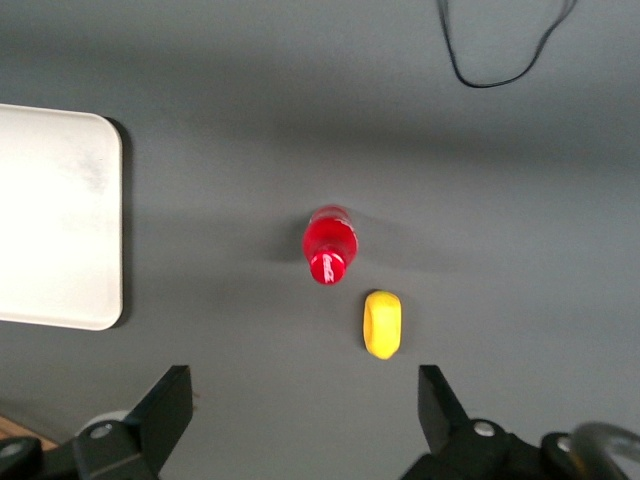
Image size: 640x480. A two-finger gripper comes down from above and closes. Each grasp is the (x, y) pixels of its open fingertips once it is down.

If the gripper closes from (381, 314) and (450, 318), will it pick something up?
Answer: No

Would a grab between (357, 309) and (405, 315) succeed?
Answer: Yes

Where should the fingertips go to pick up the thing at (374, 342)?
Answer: [[356, 320], [405, 321]]

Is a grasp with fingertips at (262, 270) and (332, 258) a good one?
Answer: No

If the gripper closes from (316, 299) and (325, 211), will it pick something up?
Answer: Yes

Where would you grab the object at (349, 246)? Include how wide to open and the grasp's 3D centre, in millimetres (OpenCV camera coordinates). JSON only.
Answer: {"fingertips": [[292, 253], [364, 245]], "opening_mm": 58, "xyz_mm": [3, 7, 313]}

